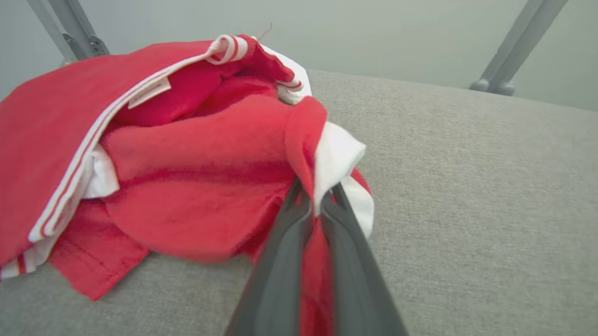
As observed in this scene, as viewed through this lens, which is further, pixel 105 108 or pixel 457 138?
pixel 457 138

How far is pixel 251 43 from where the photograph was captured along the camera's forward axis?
0.16 m

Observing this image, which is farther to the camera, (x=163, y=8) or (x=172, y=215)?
(x=163, y=8)

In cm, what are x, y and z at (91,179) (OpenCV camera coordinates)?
(-11.8, 0.7, 13.8)

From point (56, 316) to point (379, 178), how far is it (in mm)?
213

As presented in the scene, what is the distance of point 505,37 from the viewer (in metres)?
0.47

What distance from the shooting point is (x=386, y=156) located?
20.6 centimetres

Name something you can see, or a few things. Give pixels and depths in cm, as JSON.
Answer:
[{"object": "garment", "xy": [195, 190], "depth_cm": 14.3}]

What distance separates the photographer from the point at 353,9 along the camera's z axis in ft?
1.58

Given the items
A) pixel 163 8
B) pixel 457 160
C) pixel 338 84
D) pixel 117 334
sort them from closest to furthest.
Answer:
pixel 117 334
pixel 457 160
pixel 338 84
pixel 163 8

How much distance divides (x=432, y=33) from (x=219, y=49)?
523mm

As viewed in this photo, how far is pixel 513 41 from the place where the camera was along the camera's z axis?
47.4 centimetres

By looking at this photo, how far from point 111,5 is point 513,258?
2.722 feet

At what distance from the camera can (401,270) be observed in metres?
0.15

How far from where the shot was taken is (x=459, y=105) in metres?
0.27

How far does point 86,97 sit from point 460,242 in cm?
26.2

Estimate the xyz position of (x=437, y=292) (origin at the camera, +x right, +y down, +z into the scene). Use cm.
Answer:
(8.2, 7.3, 14.0)

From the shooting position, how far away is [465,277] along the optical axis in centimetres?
14.5
